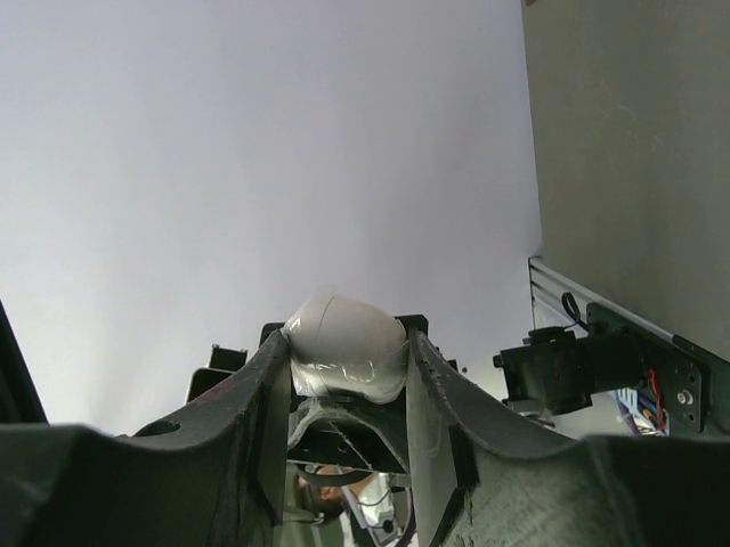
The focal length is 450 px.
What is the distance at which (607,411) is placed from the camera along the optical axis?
59.7cm

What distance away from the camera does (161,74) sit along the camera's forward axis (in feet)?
2.23

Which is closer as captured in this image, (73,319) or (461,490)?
(461,490)

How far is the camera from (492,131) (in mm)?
713

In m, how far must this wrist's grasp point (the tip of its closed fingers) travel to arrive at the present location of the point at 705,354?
0.39

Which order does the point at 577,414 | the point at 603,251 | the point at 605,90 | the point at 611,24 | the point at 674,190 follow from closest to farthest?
1. the point at 674,190
2. the point at 611,24
3. the point at 605,90
4. the point at 603,251
5. the point at 577,414

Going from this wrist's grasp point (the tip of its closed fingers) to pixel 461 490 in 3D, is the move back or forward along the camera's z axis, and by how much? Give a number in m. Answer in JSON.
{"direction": "back", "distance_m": 0.085}

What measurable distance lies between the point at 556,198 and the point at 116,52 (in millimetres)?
689

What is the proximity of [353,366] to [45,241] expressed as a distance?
80.6cm

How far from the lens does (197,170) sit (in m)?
0.72

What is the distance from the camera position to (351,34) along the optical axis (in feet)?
2.21

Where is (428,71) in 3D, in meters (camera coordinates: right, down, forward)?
(0.098, -0.319, 0.688)

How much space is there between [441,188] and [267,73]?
1.076 feet

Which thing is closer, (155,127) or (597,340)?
(597,340)

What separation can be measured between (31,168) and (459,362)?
31.01 inches

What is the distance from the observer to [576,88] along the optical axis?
0.52 meters

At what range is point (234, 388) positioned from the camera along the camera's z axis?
0.307 ft

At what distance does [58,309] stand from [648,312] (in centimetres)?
88.4

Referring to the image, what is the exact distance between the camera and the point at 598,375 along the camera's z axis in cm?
46.5

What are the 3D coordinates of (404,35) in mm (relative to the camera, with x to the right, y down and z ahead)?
(60, -367, 675)

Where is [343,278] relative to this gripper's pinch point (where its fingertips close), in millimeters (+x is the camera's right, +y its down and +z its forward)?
(-32, -18, 624)

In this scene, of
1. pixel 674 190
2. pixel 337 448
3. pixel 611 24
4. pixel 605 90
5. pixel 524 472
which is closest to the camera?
pixel 524 472

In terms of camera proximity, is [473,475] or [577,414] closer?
[473,475]

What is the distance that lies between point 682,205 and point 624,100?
12.6 centimetres

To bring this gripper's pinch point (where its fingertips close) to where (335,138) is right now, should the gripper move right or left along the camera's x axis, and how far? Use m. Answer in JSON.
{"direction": "left", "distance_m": 0.042}

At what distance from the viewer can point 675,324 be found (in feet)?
1.40

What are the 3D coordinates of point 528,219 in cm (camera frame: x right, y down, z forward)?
(27.7, -9.8, 75.3)
